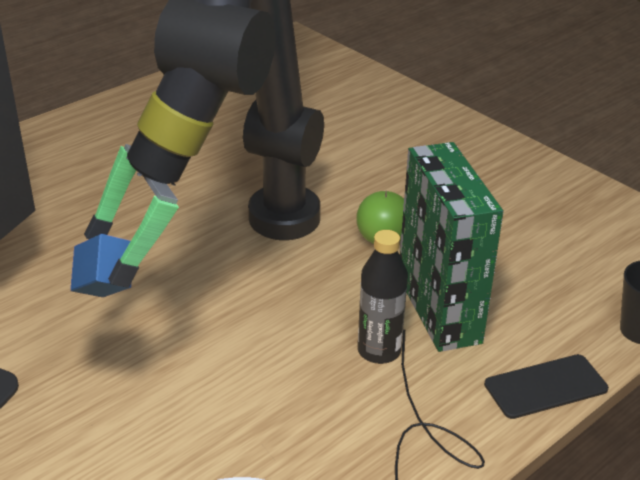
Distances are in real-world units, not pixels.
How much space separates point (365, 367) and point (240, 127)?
24.50 inches

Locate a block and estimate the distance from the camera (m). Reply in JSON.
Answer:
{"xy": [97, 265], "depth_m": 1.033}

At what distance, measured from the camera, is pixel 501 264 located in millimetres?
1449

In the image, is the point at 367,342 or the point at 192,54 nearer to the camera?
the point at 192,54

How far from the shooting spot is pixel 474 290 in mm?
1250

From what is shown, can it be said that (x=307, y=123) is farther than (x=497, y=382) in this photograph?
Yes

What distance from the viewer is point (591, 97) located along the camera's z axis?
378.4cm

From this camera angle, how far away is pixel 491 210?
3.880ft

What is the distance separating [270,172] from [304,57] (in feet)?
1.905

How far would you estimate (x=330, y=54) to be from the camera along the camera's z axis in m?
1.975

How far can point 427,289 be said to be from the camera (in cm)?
130.2

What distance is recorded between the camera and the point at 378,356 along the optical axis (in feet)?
4.177

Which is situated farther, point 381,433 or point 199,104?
point 381,433

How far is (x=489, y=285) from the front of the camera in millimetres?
1252

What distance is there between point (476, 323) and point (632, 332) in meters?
0.210

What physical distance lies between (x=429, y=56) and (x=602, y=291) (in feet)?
9.034

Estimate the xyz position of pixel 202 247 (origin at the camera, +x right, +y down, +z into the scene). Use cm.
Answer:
(-17.2, 1.1, 147.0)

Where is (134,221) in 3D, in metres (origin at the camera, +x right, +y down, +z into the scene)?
(-0.280, -0.028, 1.519)
